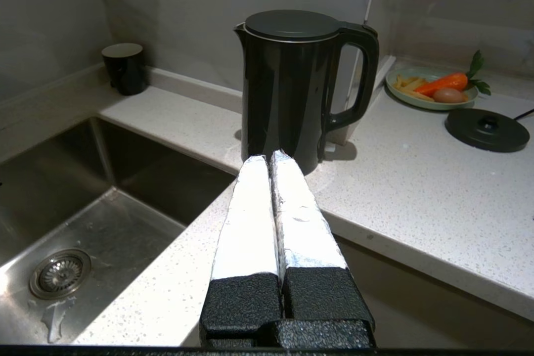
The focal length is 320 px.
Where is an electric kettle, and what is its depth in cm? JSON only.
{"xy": [288, 84], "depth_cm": 43.3}
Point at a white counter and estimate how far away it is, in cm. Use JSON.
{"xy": [417, 188], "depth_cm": 51.7}
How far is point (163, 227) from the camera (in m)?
0.74
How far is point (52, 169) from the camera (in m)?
0.67
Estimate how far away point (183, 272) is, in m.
0.39
